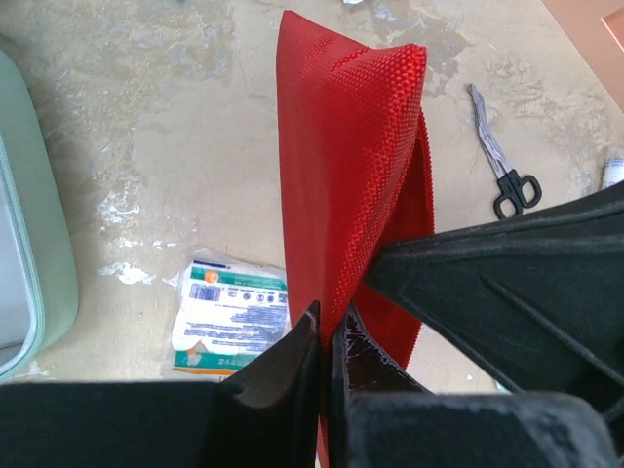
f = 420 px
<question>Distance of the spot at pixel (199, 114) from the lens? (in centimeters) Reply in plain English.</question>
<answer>The spot at pixel (199, 114) sits 34.9 centimeters from the camera.</answer>
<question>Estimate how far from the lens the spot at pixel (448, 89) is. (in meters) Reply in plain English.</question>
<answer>From where the picture was taken, the spot at pixel (448, 89) is about 0.402 meters away.</answer>
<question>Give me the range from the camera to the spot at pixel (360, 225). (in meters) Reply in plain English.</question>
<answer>From the viewpoint of this photo, the spot at pixel (360, 225) is 0.097 meters away.</answer>
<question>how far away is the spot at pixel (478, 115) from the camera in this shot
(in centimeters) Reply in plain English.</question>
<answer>Along the camera's viewing axis, the spot at pixel (478, 115) is 40.6 centimeters out.</answer>
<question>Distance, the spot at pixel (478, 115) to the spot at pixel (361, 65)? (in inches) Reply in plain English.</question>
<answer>The spot at pixel (478, 115) and the spot at pixel (361, 65) are 13.9 inches apart.</answer>
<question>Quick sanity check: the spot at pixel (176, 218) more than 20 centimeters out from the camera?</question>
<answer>yep</answer>
